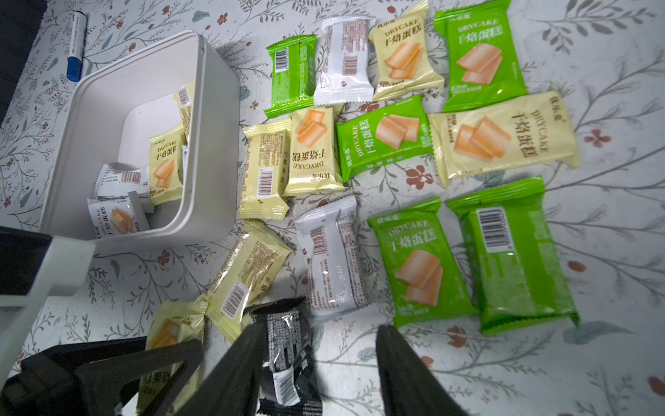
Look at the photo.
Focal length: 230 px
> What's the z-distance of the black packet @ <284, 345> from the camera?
around 6.2 inches
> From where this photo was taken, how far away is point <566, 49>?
around 6.8 inches
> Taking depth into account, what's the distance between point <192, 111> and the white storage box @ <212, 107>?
around 1.0 inches
